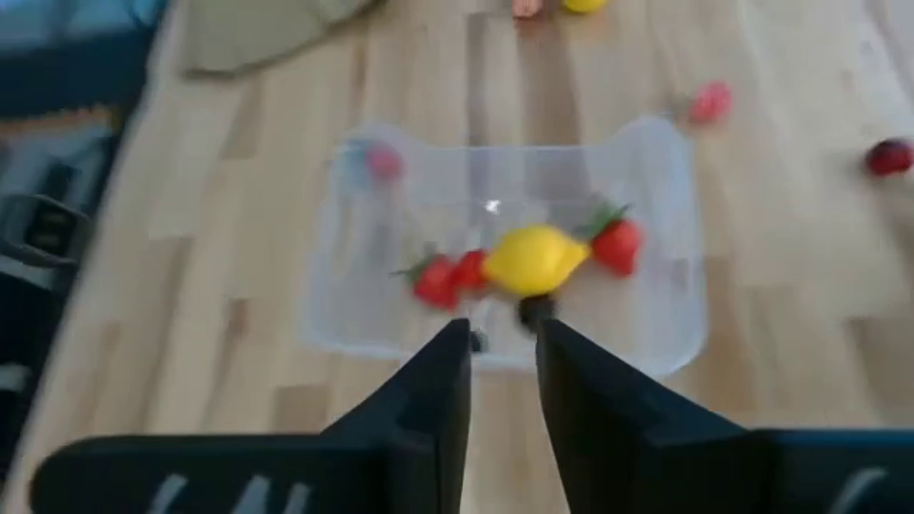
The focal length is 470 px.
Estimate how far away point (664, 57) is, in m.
0.370
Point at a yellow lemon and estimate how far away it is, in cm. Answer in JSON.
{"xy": [531, 263], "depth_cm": 27.9}
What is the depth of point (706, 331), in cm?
28.7
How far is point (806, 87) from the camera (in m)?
0.342
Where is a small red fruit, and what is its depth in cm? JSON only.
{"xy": [471, 279], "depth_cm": 30.1}
